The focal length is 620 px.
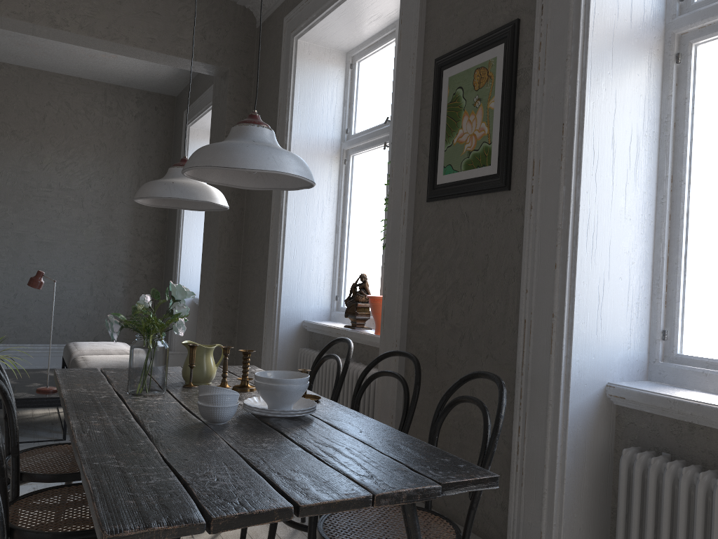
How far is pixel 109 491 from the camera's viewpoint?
4.10 ft

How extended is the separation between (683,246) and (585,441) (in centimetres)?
72

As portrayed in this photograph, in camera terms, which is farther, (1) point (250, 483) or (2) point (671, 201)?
(2) point (671, 201)

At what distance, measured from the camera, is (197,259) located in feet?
22.5

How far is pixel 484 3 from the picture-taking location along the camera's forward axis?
2.41 m

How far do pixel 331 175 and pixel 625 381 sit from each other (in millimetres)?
2701

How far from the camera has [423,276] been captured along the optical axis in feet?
8.74

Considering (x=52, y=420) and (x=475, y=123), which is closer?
(x=475, y=123)

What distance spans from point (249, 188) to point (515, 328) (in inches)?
39.8

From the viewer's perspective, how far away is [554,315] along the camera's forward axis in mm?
1953

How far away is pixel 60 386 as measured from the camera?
7.58 feet

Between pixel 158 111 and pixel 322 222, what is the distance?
14.0 feet

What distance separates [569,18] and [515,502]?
1.58 meters

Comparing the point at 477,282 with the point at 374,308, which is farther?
the point at 374,308

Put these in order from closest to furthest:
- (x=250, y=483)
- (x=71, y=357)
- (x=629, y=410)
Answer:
1. (x=250, y=483)
2. (x=629, y=410)
3. (x=71, y=357)

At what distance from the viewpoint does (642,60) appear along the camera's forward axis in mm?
2075

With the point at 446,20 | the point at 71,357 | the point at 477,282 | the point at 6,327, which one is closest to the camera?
the point at 477,282

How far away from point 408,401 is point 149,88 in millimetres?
6323

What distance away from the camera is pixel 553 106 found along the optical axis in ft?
6.63

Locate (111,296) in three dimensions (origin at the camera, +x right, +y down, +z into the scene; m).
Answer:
(-3.19, 0.31, 7.21)

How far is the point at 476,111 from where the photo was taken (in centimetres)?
240

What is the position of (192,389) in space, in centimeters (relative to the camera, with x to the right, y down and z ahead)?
(-75, 46, 241)

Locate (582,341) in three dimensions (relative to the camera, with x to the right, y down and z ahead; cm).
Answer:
(61, 22, 194)
